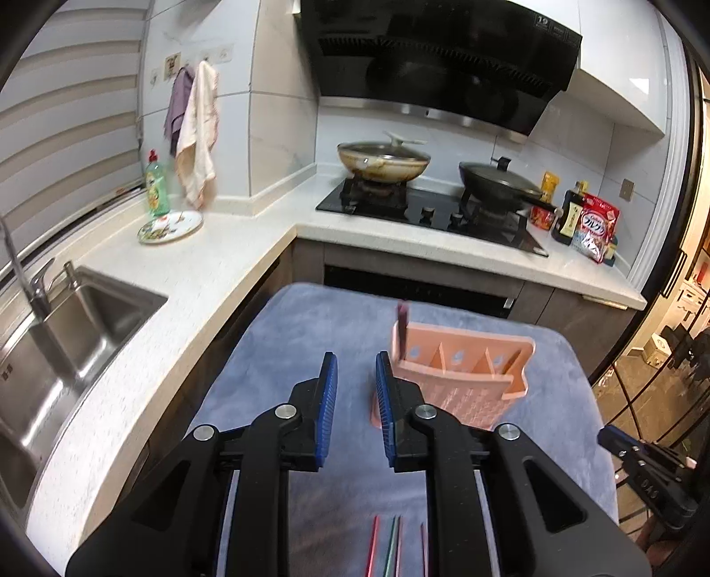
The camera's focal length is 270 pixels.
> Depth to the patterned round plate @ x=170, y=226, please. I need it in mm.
626 millimetres.
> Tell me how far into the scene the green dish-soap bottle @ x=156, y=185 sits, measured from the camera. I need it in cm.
66.0 centimetres.
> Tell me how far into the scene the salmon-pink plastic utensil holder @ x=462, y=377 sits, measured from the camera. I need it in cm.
24.9 centimetres.
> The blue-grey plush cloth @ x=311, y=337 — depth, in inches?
18.2 inches.
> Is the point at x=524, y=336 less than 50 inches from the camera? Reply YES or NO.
YES.
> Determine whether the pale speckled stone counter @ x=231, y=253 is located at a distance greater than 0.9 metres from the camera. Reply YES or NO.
NO.
